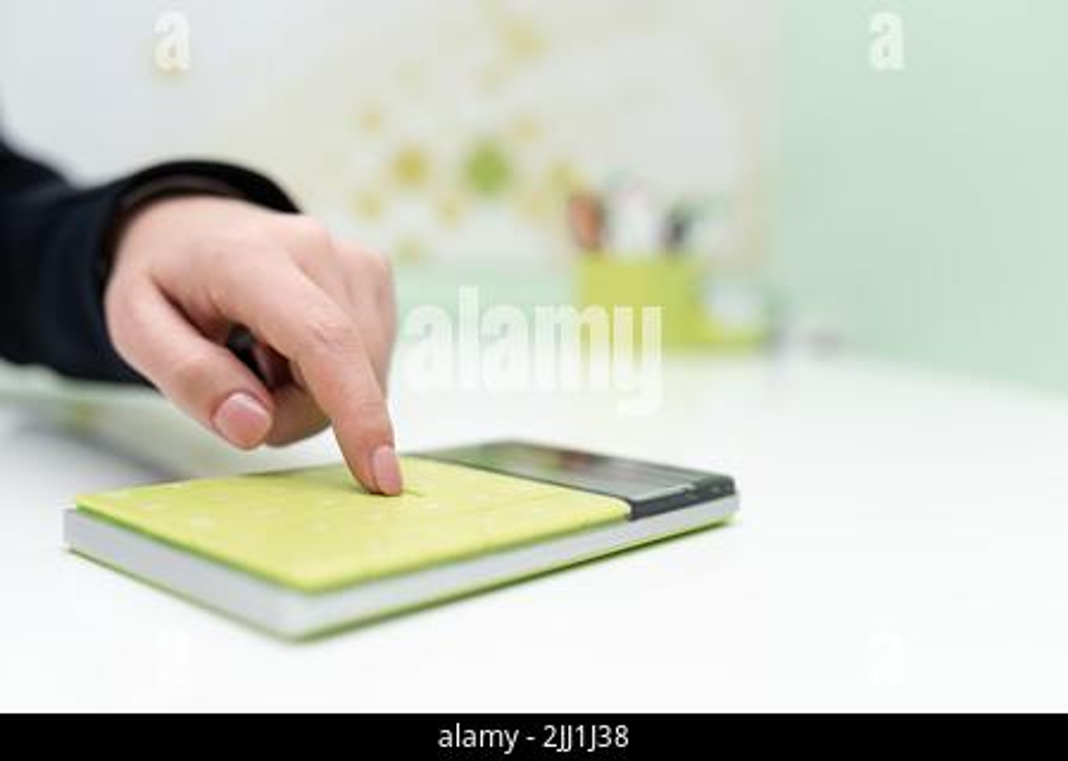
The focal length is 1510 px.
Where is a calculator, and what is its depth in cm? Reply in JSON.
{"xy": [379, 538], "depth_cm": 32.8}
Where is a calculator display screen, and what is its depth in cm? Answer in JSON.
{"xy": [595, 474], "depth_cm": 39.9}
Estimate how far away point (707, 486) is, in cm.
39.2
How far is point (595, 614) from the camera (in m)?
0.331
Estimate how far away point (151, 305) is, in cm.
42.7
